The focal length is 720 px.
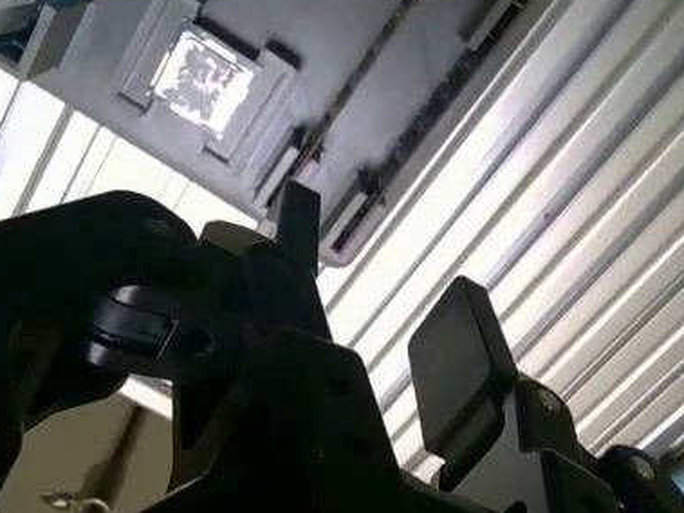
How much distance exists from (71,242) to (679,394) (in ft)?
1.240

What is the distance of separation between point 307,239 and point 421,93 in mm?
204

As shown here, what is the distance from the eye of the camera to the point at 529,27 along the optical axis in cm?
30.6

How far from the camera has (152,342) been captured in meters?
0.098

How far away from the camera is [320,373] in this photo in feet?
0.291

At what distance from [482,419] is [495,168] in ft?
0.772

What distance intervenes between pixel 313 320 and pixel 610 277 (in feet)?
0.949

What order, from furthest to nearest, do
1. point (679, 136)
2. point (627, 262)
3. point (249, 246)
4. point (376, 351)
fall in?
point (376, 351)
point (627, 262)
point (679, 136)
point (249, 246)

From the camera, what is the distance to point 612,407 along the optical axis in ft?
1.297

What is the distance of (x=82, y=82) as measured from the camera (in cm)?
31.9

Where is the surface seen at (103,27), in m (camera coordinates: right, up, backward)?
(-0.101, 0.097, -0.308)

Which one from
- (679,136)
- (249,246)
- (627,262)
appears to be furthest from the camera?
(627,262)

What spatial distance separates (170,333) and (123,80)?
237 millimetres

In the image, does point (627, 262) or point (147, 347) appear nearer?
point (147, 347)

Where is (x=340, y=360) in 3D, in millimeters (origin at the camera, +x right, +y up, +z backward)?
(0, -14, -93)

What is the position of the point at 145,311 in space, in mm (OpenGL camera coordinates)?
(-26, -7, -96)

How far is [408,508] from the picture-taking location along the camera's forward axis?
0.074 meters

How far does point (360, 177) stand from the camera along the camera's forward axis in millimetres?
327

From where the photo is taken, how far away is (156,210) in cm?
11.1

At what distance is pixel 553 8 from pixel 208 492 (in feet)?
0.942

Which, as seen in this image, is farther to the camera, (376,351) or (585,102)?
(376,351)

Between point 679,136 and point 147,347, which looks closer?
point 147,347

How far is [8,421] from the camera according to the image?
68 mm
